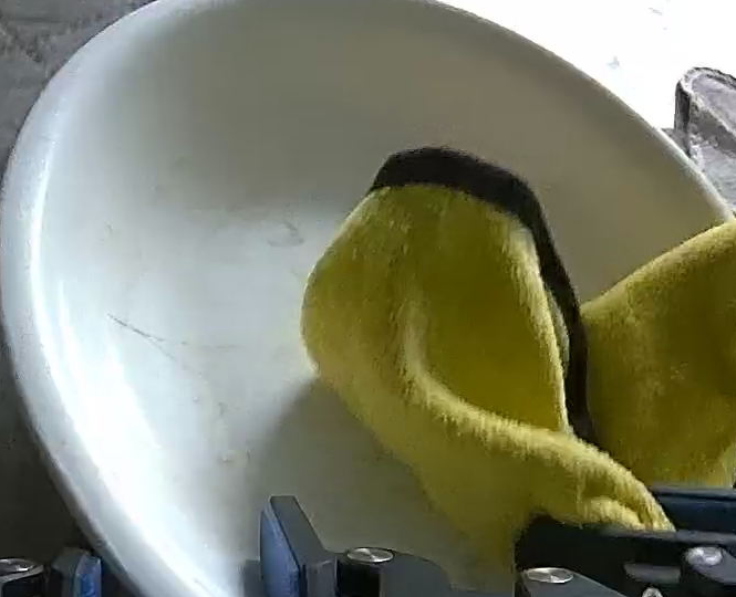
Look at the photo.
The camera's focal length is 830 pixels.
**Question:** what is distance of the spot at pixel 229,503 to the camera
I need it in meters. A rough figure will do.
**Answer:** 0.17 m

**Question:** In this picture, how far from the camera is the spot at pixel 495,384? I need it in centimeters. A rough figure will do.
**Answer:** 19 cm

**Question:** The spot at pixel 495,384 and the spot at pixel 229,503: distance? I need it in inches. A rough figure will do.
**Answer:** 3 in

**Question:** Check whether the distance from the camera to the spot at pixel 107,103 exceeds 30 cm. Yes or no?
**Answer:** no

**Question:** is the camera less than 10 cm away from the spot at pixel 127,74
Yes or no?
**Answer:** no

